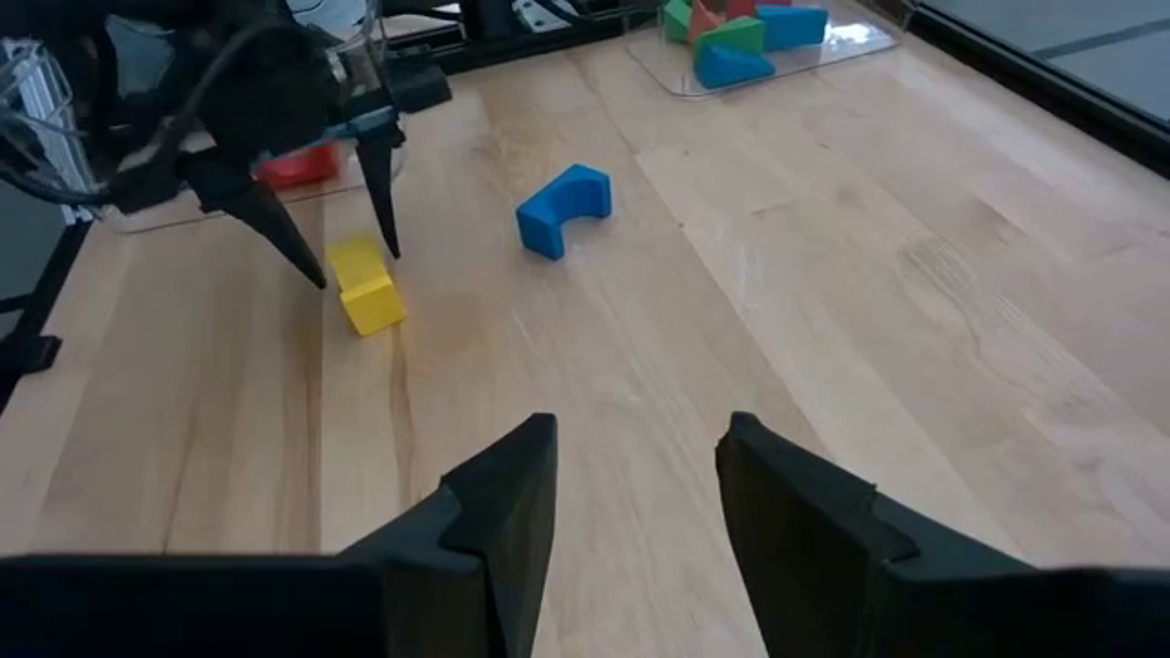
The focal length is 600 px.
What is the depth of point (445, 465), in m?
0.29
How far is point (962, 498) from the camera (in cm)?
25.2
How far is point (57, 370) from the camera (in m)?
0.36
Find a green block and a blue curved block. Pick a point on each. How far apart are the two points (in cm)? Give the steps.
Green block: at (741, 33), depth ≈ 50.6 cm
Blue curved block: at (574, 198), depth ≈ 39.3 cm
Difference across the image ≈ 21.8 cm
Depth difference = 50.6 − 39.3 = 11.3 cm
Distance = √(difference across the image² + depth difference²) = √(21.8² + 11.3²) = 24.6 cm
